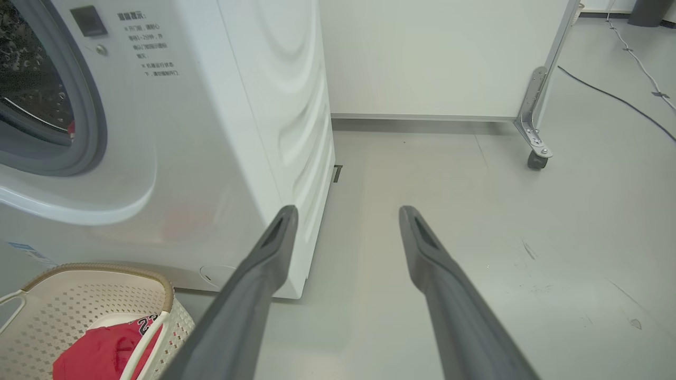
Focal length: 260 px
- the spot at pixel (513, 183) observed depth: 0.71 m
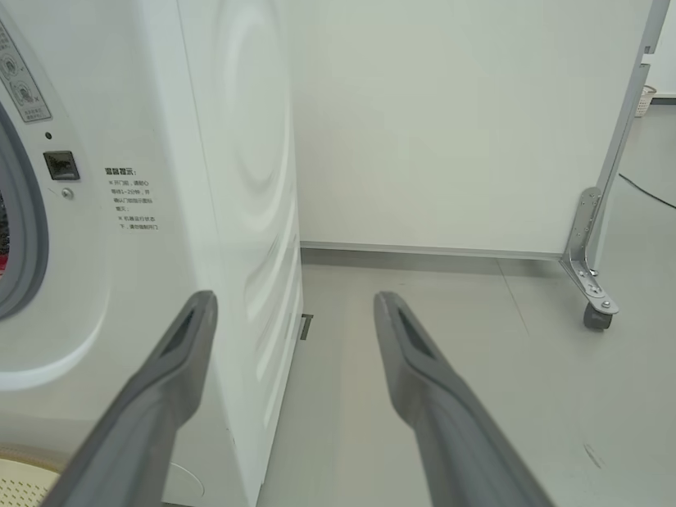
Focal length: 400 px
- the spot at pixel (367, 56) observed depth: 0.82 m
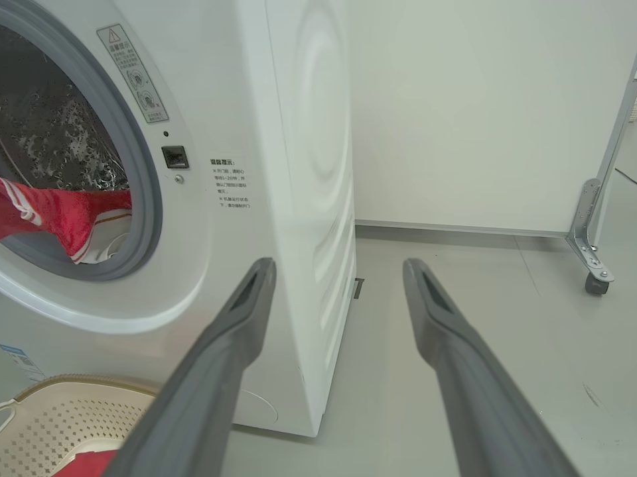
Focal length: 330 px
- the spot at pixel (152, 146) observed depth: 0.32 m
